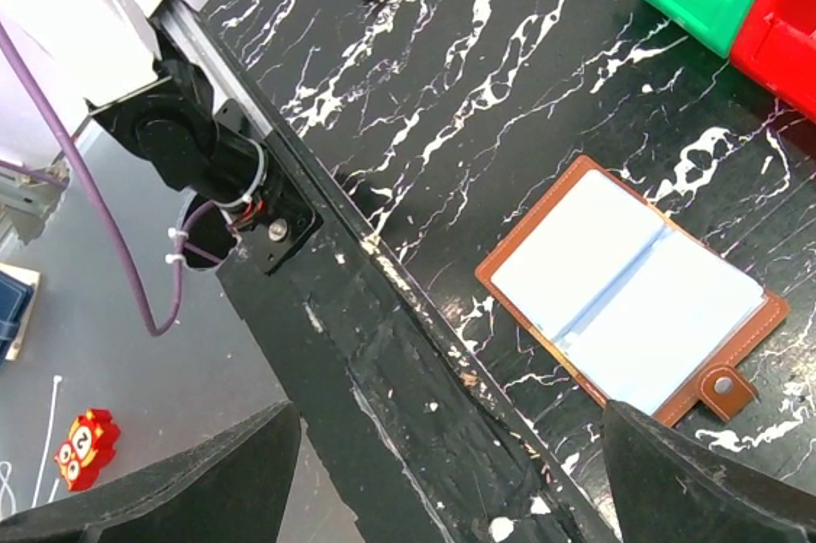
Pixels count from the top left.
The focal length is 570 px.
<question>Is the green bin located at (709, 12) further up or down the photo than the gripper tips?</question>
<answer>Up</answer>
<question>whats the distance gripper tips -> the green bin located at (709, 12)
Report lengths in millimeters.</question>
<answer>Approximately 292 mm</answer>
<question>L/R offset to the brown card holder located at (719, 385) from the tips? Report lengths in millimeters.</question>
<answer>133 mm to the right</answer>
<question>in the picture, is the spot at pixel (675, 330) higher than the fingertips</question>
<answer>Yes</answer>
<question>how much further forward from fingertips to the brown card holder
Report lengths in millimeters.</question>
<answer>Approximately 83 mm</answer>
